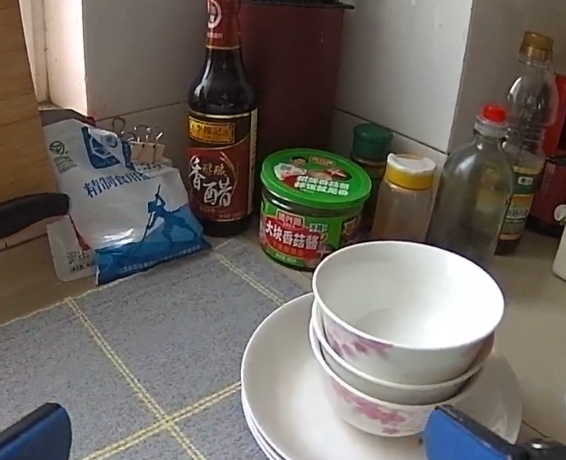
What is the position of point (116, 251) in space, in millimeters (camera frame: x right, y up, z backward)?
(-144, -18, -459)

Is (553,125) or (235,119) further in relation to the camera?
(553,125)

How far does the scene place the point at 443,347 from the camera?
0.836 feet

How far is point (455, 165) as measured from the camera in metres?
0.457

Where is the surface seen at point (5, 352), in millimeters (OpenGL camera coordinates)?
(-212, -91, -372)

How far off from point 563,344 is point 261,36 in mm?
398

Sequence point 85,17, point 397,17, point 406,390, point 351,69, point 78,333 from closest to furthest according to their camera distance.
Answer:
point 406,390 < point 78,333 < point 85,17 < point 397,17 < point 351,69

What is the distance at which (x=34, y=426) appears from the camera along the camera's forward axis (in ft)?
0.364

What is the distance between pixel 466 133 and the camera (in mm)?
519

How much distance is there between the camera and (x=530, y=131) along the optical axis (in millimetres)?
506

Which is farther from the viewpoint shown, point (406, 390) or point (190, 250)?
point (190, 250)

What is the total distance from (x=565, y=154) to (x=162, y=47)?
46.2cm

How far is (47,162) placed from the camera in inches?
17.43

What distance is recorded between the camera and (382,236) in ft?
1.736

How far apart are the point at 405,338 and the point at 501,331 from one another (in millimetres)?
169

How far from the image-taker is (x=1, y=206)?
400 millimetres

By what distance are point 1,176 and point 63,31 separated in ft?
0.601

